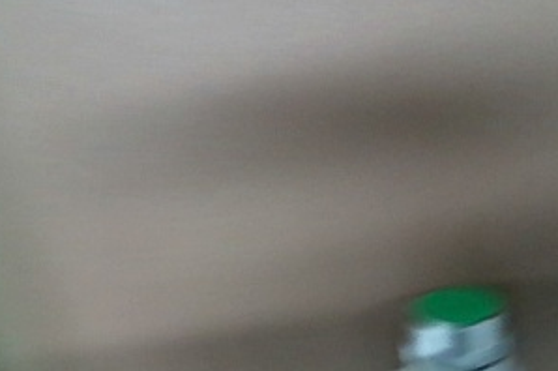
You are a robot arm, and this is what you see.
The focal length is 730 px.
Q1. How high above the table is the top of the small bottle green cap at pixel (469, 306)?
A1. 1.7 centimetres.

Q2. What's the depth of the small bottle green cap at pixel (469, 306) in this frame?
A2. 22.5 centimetres.

